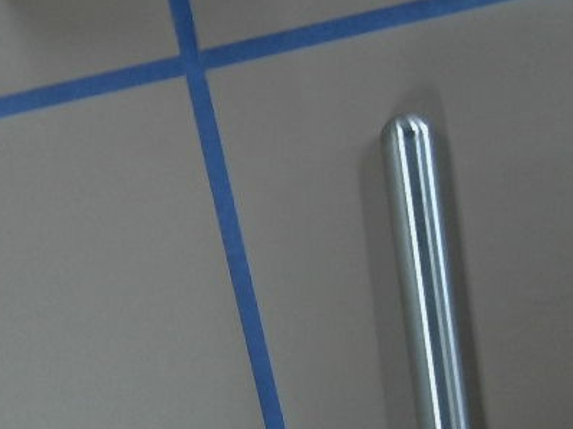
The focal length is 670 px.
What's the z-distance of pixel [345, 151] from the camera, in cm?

Depth: 33.2 cm.

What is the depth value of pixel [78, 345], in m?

Close to 0.331 m.

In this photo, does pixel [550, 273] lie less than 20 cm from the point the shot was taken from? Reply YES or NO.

NO

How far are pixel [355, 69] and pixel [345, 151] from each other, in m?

Roughly 0.040 m in a straight line.

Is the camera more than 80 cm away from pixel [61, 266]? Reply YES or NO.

NO

